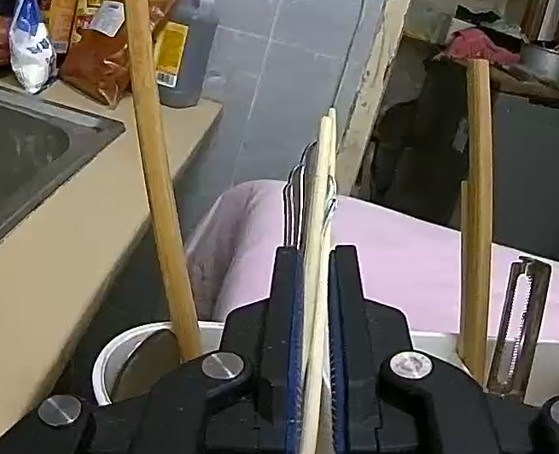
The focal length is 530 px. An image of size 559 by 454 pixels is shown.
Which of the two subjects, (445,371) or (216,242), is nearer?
(445,371)

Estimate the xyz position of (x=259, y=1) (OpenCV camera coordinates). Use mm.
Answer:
(-34, -345, 753)

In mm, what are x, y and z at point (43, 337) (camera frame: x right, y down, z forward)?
(-136, 69, 280)

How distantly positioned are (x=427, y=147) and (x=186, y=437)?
153.7 cm

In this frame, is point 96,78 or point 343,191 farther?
point 343,191

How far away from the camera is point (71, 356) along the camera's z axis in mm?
292

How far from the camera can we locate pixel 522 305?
0.596 feet

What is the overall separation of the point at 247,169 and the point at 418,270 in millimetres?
465

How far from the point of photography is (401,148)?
5.724 feet

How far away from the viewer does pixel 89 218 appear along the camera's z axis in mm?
411

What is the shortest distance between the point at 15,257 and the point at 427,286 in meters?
0.334

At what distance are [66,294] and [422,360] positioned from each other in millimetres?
287

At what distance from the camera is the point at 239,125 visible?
33.14 inches

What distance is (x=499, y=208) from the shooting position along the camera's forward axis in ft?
4.198

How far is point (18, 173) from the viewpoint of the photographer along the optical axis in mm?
592

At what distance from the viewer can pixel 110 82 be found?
66.4 cm

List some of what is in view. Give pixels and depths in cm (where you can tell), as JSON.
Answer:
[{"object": "pink cloth", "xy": [390, 235], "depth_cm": 51.5}, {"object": "pale chopstick", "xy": [320, 224]}, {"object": "white utensil holder", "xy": [125, 342]}]

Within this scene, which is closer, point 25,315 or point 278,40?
point 25,315
